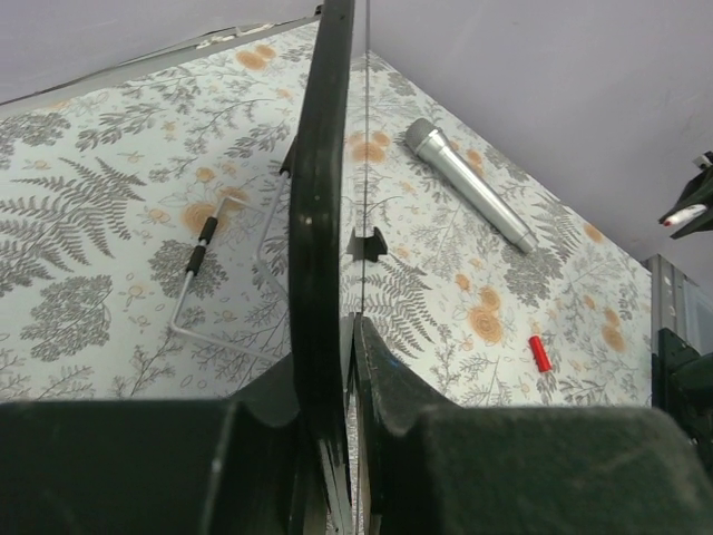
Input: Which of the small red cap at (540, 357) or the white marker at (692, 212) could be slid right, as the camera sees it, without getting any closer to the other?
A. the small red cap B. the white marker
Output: B
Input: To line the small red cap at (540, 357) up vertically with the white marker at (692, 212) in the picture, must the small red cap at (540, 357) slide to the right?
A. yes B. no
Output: A
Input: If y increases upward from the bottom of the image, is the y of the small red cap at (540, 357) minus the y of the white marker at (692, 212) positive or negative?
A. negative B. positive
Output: A
